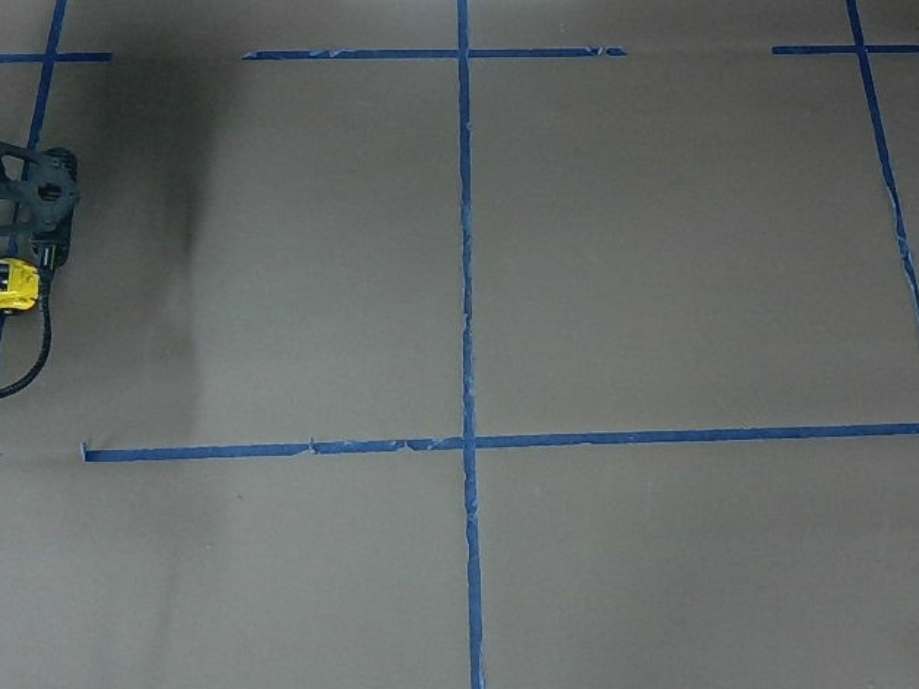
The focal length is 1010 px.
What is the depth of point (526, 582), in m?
0.789
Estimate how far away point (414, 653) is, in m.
0.766
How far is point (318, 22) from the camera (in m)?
1.007
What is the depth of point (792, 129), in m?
0.974
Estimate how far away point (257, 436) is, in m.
0.828
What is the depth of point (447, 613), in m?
0.778
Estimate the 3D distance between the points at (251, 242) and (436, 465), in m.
0.267
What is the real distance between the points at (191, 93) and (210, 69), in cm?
3.0
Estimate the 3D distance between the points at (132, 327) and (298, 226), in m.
0.166
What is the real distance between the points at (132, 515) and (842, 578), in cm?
56.3
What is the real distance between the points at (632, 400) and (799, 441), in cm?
14.4
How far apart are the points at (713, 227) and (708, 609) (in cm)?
34.0
